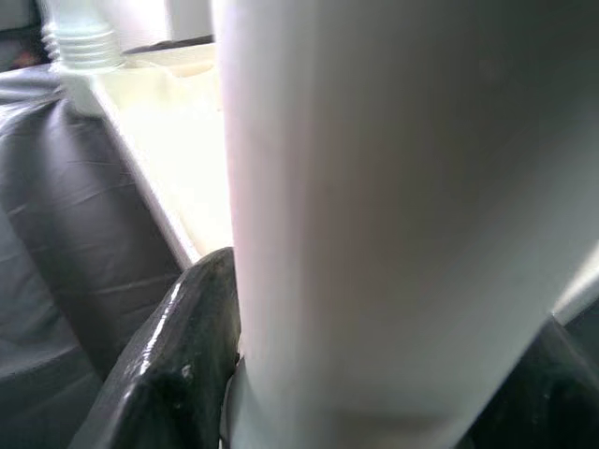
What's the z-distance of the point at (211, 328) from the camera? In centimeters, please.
6.3 centimetres
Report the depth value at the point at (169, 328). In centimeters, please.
6.0 centimetres
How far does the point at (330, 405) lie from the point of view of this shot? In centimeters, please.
5.7 centimetres
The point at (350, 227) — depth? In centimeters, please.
4.9 centimetres
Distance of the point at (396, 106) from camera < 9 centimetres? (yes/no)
yes
